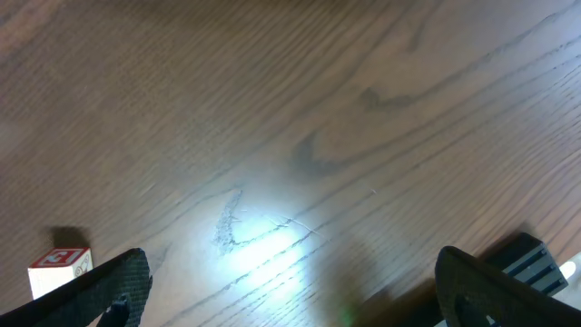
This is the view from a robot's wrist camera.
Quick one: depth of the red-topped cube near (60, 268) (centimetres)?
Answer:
21.8 cm
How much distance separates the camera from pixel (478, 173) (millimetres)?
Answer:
262 mm
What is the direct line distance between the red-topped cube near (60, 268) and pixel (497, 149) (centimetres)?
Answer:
36.8 cm
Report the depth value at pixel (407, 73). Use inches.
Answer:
9.3 in
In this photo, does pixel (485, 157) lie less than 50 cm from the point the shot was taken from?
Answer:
yes
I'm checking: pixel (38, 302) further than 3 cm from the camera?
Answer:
yes
